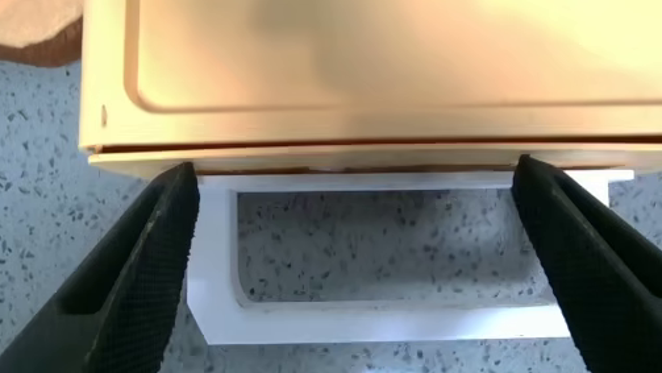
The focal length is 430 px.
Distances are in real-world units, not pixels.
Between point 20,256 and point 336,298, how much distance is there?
14.0 cm

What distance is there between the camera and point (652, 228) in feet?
0.635

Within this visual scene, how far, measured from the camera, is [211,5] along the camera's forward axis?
118 millimetres

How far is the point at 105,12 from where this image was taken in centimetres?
11.5

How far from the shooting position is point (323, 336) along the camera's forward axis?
142 millimetres

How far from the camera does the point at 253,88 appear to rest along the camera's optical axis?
0.115 meters

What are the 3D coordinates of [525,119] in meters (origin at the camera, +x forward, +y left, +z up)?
(0.115, -0.052, 0.018)

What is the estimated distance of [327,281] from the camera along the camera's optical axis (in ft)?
0.608

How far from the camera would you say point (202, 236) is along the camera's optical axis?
14.3 cm

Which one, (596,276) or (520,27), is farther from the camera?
(520,27)

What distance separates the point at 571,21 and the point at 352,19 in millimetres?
63

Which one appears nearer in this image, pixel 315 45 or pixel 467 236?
pixel 315 45

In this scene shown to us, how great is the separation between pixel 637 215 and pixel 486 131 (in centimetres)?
12.9

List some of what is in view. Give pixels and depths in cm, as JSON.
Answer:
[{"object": "white loop handle", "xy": [384, 318], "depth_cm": 14.1}]

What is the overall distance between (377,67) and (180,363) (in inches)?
5.77

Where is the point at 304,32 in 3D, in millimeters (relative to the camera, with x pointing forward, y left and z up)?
(118, 7, 43)

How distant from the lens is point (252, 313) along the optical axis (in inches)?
5.57
